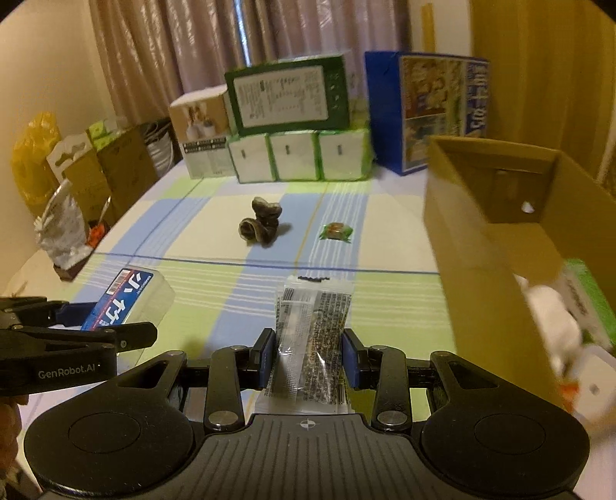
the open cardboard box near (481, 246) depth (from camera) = 17.8 cm
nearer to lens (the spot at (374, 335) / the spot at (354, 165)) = the spot at (374, 335)
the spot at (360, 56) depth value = 112.2 cm
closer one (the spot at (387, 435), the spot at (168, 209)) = the spot at (387, 435)
